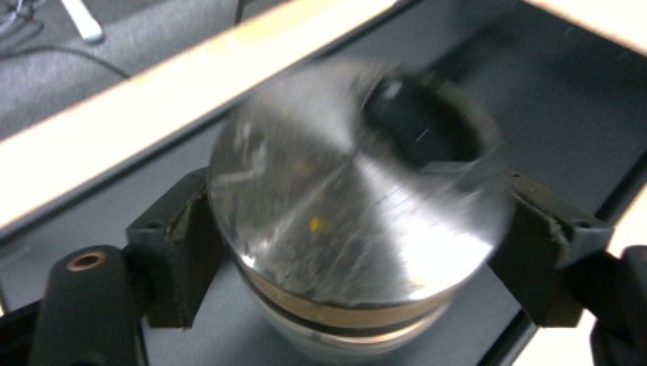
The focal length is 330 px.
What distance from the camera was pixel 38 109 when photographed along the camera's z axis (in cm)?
127.0

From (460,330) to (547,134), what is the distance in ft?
0.511

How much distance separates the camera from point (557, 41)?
0.292 meters

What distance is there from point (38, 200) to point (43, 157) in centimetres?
3.6

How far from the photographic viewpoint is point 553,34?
0.297m

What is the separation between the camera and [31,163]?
0.220 meters

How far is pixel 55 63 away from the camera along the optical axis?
1.407 metres

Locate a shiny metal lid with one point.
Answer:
(344, 221)

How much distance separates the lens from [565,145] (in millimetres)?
231

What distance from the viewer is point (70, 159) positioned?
22.2 cm

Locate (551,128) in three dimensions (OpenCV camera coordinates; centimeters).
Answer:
(16.6, -4.0, 23.9)

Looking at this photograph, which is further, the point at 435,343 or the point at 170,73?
the point at 170,73

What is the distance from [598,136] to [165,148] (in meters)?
0.307

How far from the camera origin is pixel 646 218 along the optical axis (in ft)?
0.667

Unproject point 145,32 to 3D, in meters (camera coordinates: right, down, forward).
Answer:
(-0.825, -0.700, 1.525)

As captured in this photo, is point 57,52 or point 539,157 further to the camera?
point 57,52

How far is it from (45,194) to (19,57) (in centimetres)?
175.5

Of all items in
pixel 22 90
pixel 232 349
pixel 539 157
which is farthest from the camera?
pixel 22 90
